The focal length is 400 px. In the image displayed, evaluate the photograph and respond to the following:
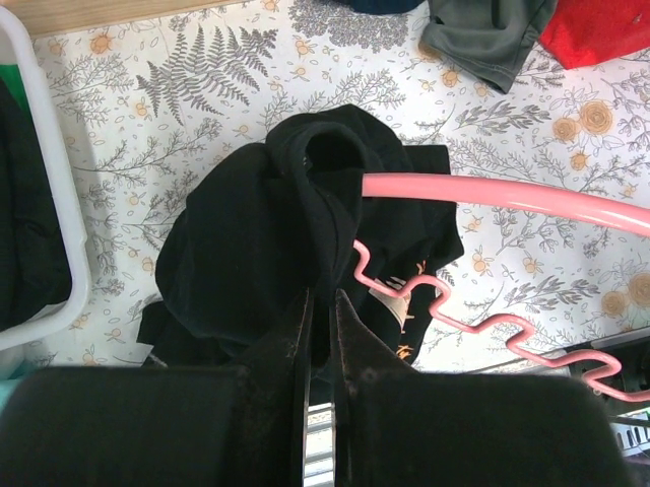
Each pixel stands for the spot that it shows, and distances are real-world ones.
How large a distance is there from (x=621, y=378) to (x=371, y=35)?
0.462 metres

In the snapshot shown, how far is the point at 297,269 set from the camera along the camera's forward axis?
0.493 feet

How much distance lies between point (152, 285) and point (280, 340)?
0.350m

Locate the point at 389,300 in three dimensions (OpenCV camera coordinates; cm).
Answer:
(5.1, 4.3, 32.5)

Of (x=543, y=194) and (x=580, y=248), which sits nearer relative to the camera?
(x=543, y=194)

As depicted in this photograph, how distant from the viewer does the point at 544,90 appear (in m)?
0.443

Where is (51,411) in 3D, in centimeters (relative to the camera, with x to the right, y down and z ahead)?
(-2.3, 1.3, 3.2)

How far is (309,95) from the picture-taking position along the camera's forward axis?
423mm

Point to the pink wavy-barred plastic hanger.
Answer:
[488, 193]

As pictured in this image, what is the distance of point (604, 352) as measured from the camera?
0.425 meters

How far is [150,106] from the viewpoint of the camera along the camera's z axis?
1.345 ft

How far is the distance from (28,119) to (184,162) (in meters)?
0.135

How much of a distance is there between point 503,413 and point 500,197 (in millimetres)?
123

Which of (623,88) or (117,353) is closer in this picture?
(117,353)

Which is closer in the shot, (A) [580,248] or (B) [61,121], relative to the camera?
(B) [61,121]

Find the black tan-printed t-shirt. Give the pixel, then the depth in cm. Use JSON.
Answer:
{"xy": [244, 234], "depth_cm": 15.5}

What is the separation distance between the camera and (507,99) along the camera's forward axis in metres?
0.439

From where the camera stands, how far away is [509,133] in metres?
0.437

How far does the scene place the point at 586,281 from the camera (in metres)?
0.436
